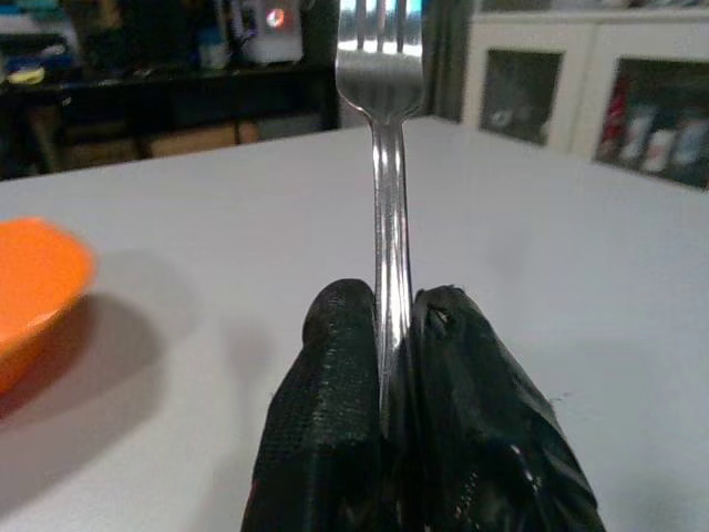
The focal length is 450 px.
<question>What's the z-distance of the surface at x=353, y=64 from the camera (cm)?</question>
<answer>13.1</answer>
<question>What's the z-distance of the surface at x=62, y=396 from the camera (cm)?</question>
<answer>25.5</answer>
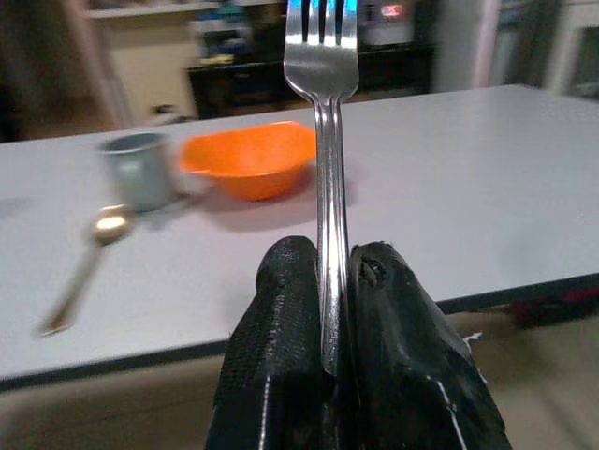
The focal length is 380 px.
<question>What's the z-distance of the surface at x=264, y=232 from the camera (cm)?</question>
<answer>40.9</answer>
<question>What's the z-distance of the surface at x=75, y=327 from the camera (cm)?</question>
<answer>30.7</answer>
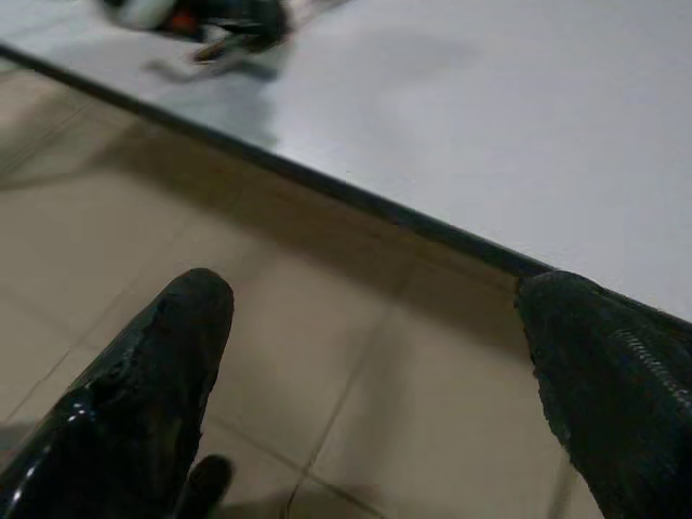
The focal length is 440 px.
<question>What's the z-distance of the surface at x=315, y=275 from the camera (cm)?</question>
<answer>91.8</answer>
<question>What's the z-distance of the surface at x=324, y=154 from the camera (cm)?</question>
<answer>25.6</answer>
